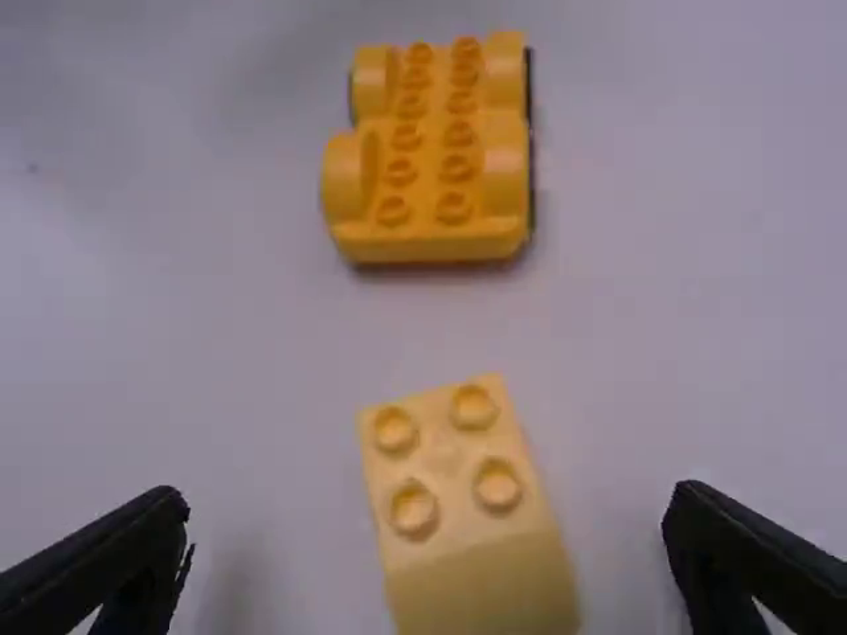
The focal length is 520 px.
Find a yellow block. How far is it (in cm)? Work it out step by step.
Location: (474, 561)
Opposite edges: (378, 532), (546, 501)
Size in the image = sqrt((546 - 378)^2 + (532 - 501)^2) = 171 px
Actual size ≈ 3.2 cm
Distance = focal length * actual size / size in the image = 520 * 3.2 / 171 = 9.7 cm
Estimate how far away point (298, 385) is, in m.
0.141
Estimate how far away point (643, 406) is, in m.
0.124
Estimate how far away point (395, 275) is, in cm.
15.9
